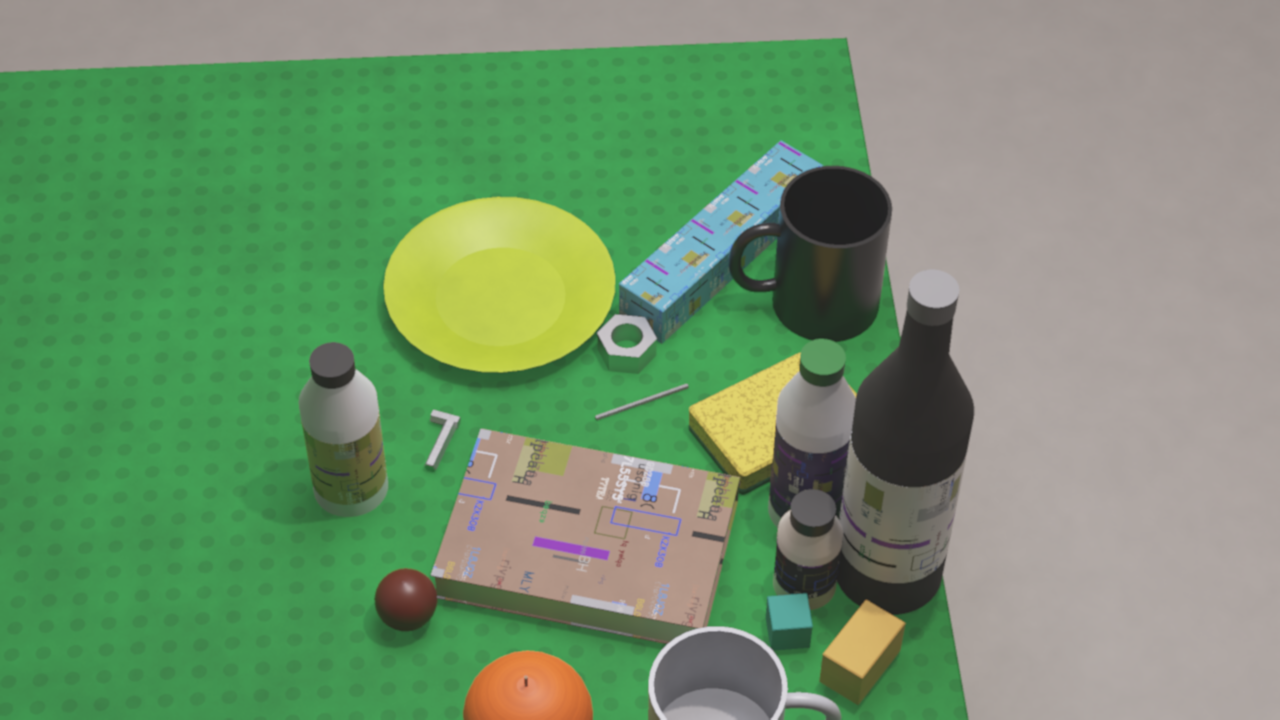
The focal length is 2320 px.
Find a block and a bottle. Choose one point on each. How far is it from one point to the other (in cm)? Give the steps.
Block: pixel (861, 652), depth: about 153.5 cm
Bottle: pixel (808, 549), depth: about 154.6 cm
Gap across the image: about 7.6 cm
Depth gap = 154.6 - 153.5 = 1.1 cm
Total distance = sqrt(gap across the image^2 + depth gap^2) = sqrt(7.6^2 + 1.1^2) = 7.7 cm
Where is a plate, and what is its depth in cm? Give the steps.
Position in the image: (499, 284)
Edges: (384, 284), (614, 284)
Apparent size = 614 - 384 = 230 px
True size: about 17.4 cm
Distance from the camera = focal length * true size / apparent size = 2320 * 17.4 / 230 = 175.5 cm
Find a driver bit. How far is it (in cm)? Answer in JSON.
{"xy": [641, 402], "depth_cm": 170.7}
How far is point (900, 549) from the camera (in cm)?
153.4
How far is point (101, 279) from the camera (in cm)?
178.2
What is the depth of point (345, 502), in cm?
163.0
